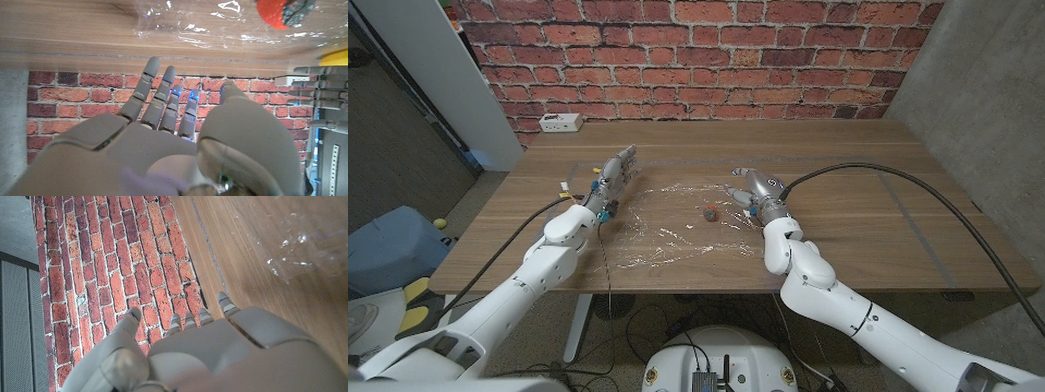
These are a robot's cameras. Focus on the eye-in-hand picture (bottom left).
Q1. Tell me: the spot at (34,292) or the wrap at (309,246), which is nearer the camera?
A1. The wrap at (309,246).

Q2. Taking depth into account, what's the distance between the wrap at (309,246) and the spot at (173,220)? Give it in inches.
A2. 24.8 in.

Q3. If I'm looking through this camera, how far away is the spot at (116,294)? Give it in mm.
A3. 607 mm.

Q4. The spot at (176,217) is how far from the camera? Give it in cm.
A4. 64.1 cm.

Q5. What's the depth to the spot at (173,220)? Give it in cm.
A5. 64.0 cm.

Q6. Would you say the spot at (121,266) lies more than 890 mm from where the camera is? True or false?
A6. False.

